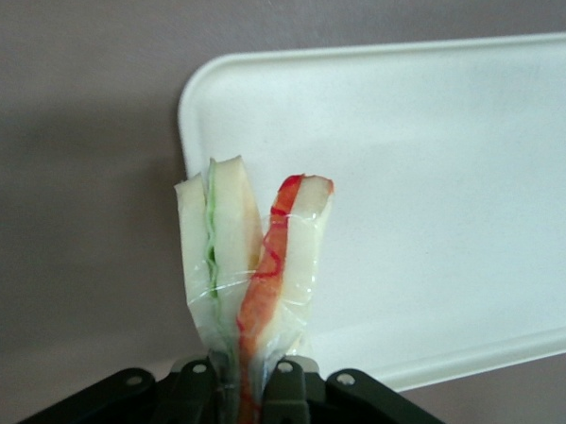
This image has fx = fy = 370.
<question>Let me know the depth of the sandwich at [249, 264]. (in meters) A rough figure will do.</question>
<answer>0.13 m</answer>
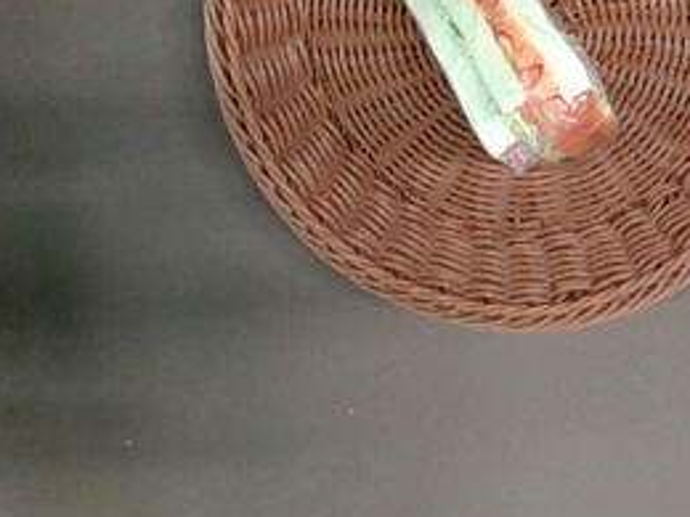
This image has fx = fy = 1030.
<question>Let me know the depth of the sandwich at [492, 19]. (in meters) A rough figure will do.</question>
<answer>0.43 m</answer>
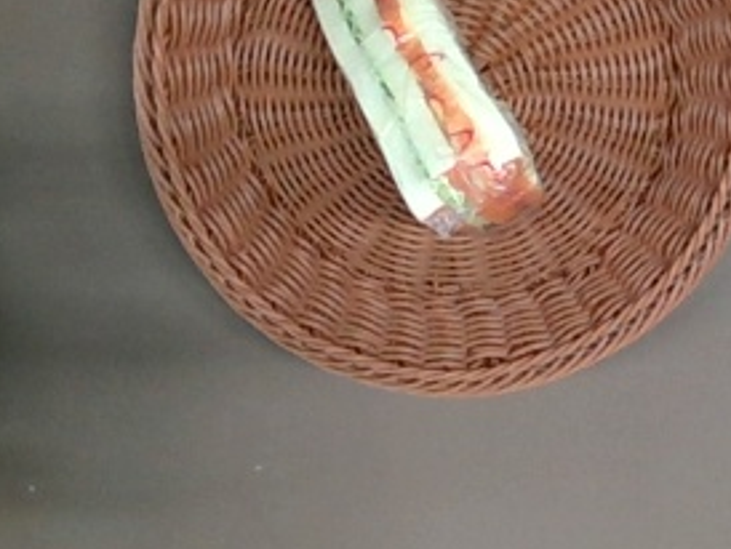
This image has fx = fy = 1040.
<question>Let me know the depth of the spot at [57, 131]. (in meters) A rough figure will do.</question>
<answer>0.56 m</answer>
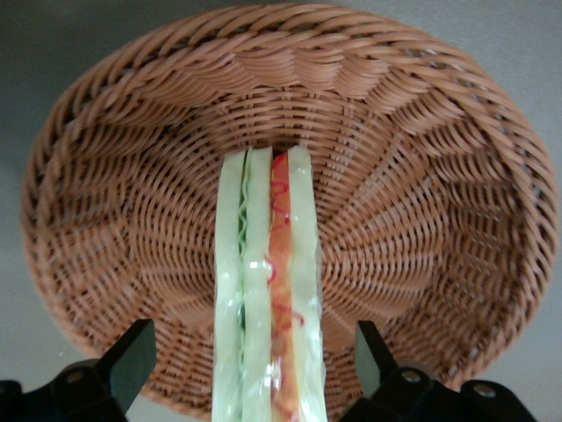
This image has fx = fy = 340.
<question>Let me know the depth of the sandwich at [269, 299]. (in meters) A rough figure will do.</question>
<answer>0.16 m</answer>
